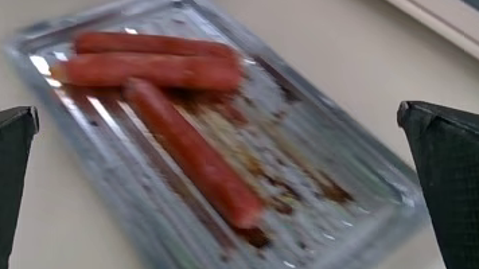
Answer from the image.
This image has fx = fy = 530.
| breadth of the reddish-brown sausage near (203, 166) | 1.9 centimeters |
